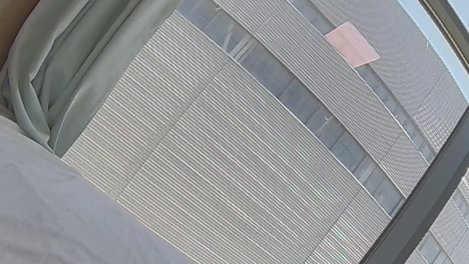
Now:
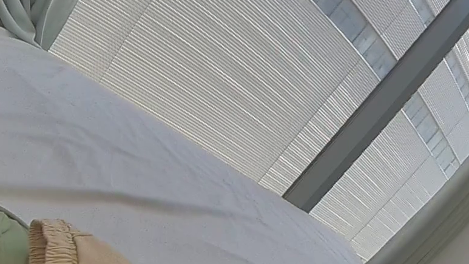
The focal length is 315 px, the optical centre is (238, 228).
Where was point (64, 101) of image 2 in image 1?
[64, 215]
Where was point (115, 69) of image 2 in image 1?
[126, 191]
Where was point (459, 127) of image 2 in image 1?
out of view
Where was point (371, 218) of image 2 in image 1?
out of view
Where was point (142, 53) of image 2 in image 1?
[157, 178]
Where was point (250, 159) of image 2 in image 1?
out of view
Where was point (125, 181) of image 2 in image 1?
out of view
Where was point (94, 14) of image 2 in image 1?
[112, 131]
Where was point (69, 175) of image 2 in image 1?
out of view
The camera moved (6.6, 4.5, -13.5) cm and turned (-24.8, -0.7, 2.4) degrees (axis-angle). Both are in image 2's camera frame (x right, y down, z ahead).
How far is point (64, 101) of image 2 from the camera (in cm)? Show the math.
In image 1: (64, 215)
Lens distortion: too large to triangulate
Depth ≈ 65.5 cm
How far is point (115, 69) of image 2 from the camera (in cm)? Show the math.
In image 1: (126, 191)
Lens distortion: too large to triangulate
Depth ≈ 107.3 cm
